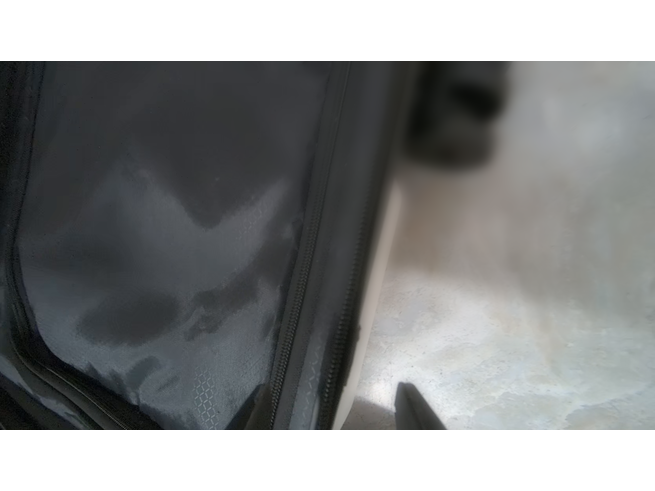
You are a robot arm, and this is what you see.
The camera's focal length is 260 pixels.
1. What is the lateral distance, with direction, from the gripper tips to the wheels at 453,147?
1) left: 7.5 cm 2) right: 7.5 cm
2)
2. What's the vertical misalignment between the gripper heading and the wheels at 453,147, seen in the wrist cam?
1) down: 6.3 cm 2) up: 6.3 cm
2)
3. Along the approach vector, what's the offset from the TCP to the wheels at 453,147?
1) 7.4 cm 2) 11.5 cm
2)
